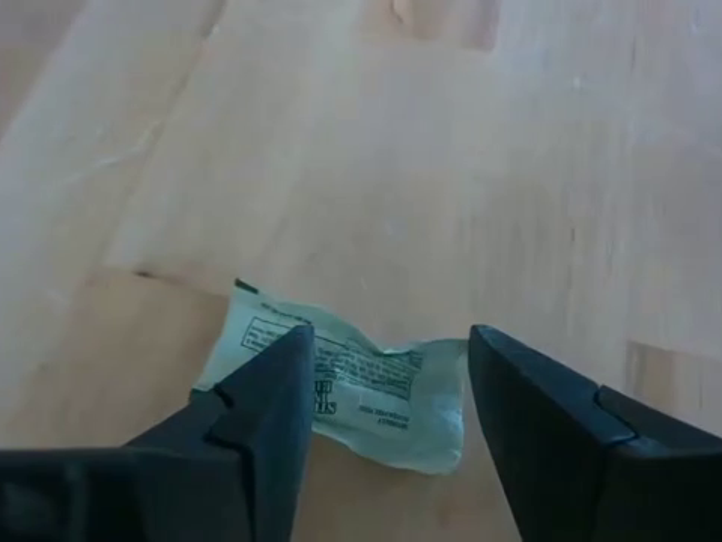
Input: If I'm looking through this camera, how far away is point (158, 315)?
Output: Point (158, 315) appears at a camera distance of 11.8 cm.
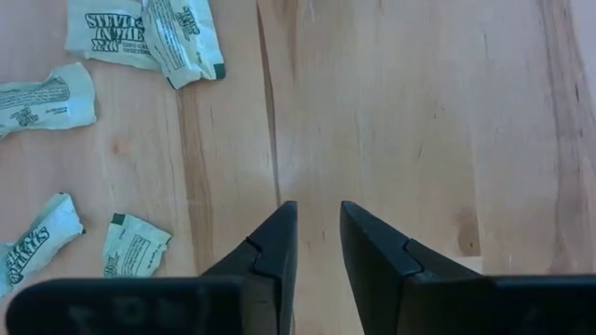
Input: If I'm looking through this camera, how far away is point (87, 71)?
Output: Point (87, 71) appears at a camera distance of 14.8 cm.
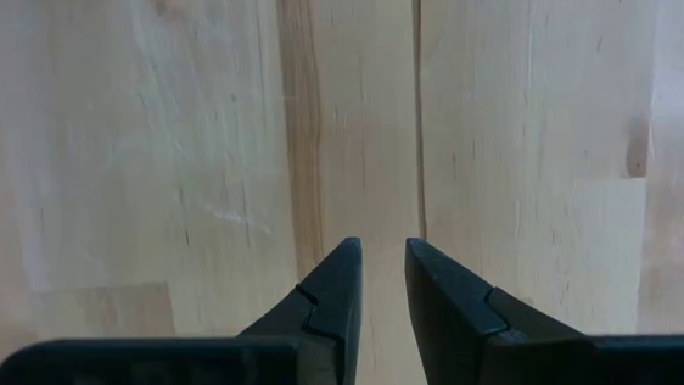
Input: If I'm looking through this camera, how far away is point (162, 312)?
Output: Point (162, 312) appears at a camera distance of 13.4 cm.
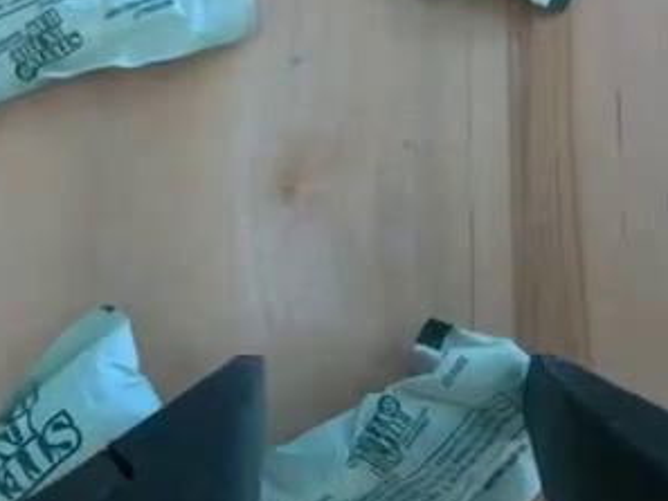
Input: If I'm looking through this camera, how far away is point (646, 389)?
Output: Point (646, 389) appears at a camera distance of 11.0 cm.
